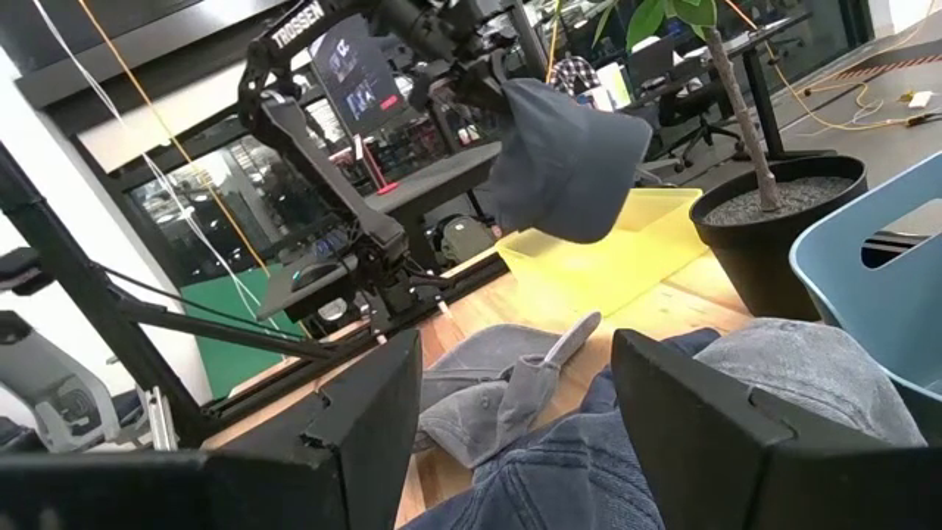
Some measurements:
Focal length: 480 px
the hat at (x=574, y=149) width:
154 millimeters.
the hat at (x=574, y=149) range from camera:
530 millimeters.
closest to lens, the blue bin or the potted plant:
The blue bin.
